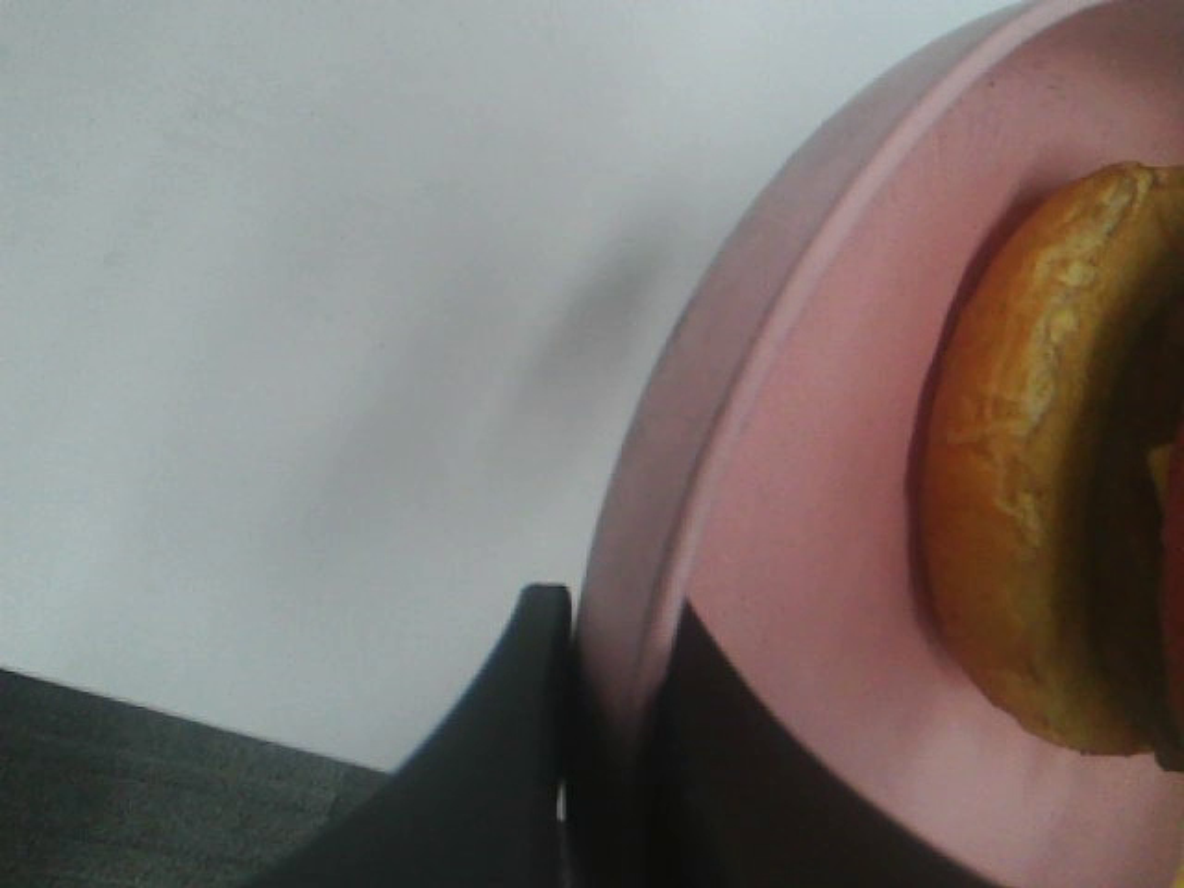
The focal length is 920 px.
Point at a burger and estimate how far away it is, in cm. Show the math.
Location: (1055, 481)
Opposite edges: (1048, 198), (1048, 740)
Apparent span = 740 − 198 = 542 px
True span ≈ 8.5 cm
Depth = focal length × true span / apparent span = 920 × 8.5 / 542 = 14.4 cm
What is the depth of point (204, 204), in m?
0.21
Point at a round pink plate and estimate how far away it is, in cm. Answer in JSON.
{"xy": [814, 465], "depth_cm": 14.1}
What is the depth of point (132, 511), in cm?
20.6
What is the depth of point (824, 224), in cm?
9.0
